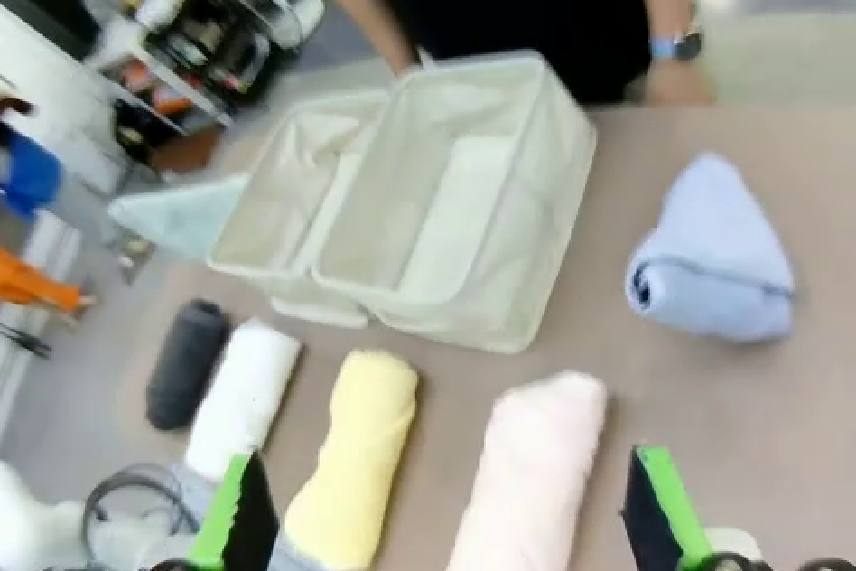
(1) Is the yellow towel located at (336, 514) too wide to fit between the fingers when they open to 6 inches? True or false?
Solution: false
(2) Determine if the pale pink terry towel located at (517, 528) sits right or left of the light blue towel located at (710, 273) in the picture.
Solution: left
(3) Which is it in the photo: is the light blue towel located at (710, 273) to the left or to the right of the white towel located at (244, 396)?
Solution: right
(4) in this photo, which way does the pale pink terry towel located at (517, 528) have to slide to end up at the yellow towel located at (336, 514): right or left?
Solution: left
(5) In the image, to move the white towel located at (244, 396) to the light blue towel located at (710, 273), is the direction down or up?
Solution: up
(6) which way does the yellow towel located at (336, 514) move in the image to get to the white towel located at (244, 396), up or down?
Solution: up
